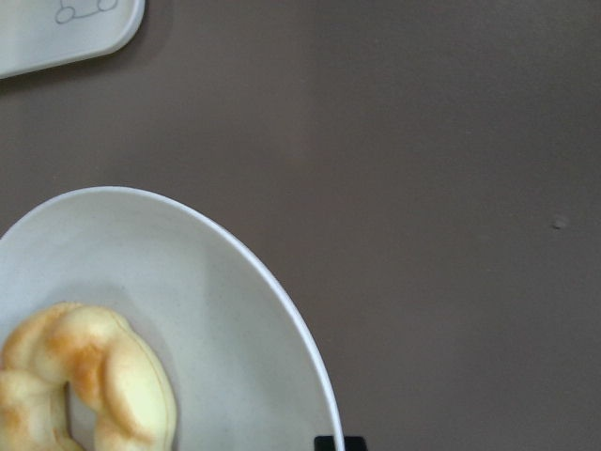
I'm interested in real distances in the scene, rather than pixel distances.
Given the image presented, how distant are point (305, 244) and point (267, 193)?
1.56 inches

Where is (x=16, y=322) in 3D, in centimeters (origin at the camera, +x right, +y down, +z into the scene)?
(-12.5, 4.3, 19.0)

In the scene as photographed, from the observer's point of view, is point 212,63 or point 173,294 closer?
point 173,294

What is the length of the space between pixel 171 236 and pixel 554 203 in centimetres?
17.7

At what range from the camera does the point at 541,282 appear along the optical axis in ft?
0.687

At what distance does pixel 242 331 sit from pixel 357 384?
0.108 metres

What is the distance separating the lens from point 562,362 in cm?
20.5

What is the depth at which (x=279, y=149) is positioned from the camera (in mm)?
260

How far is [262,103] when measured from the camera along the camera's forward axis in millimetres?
264

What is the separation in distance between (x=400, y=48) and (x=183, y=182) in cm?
15.5

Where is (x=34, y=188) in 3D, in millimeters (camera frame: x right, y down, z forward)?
(-203, -27, 329)

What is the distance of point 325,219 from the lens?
0.249 meters

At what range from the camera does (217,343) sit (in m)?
0.161

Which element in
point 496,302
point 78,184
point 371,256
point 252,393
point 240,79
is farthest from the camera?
point 78,184

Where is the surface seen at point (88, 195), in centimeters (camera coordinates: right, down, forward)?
(-7.8, -1.0, 15.9)

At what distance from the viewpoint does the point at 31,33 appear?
1.080 feet

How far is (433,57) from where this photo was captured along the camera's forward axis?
230 mm

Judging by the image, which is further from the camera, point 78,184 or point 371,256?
point 78,184

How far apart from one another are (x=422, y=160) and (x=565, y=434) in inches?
5.87

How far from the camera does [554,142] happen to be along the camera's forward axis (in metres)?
0.210

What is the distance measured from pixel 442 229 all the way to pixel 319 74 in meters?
0.112

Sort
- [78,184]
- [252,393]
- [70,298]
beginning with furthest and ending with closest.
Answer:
[78,184], [70,298], [252,393]
